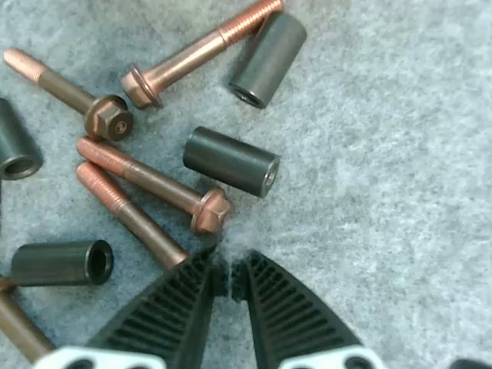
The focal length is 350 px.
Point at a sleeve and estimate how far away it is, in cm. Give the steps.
Pixel: (231, 161)
Edges: (222, 181), (238, 140)
Size in pixels = sqrt((238 - 222)^2 + (181 - 140)^2) = 44 px
Actual size: about 1.6 cm
Depth = focal length * actual size / size in pixels = 350 * 1.6 / 44 = 12.7 cm
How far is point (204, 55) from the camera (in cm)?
14.4
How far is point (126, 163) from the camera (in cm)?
14.2
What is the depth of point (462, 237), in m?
0.127
